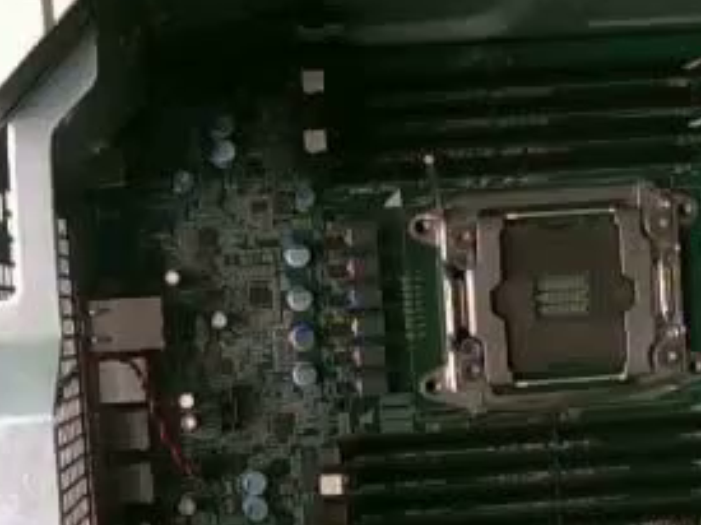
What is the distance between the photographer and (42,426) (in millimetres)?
197

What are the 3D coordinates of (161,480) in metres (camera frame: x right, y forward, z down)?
(-0.065, 0.340, 0.075)

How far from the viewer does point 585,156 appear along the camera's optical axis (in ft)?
1.187

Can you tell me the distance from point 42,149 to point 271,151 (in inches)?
5.66

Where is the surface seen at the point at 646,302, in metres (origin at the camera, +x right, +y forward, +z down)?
(0.103, 0.358, 0.014)

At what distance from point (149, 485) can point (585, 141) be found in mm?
193

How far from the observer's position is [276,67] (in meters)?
0.353

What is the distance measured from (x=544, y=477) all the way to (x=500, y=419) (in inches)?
1.02

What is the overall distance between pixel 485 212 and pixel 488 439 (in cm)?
7.9

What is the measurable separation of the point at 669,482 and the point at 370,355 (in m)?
0.115

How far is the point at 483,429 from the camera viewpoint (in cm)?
35.4

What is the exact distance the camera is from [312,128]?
341 millimetres

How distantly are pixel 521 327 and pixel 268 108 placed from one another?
0.383 feet

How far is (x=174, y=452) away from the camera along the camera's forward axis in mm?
316

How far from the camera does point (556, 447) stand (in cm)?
35.5

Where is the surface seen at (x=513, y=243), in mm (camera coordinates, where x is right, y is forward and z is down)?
(56, 357, -6)

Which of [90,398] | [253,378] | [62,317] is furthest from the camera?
[253,378]

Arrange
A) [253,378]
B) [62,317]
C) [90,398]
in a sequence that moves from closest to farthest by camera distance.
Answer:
[62,317]
[90,398]
[253,378]

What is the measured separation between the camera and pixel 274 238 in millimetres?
353

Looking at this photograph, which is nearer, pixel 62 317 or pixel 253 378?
pixel 62 317

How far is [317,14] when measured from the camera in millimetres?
325

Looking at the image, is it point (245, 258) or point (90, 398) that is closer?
point (90, 398)
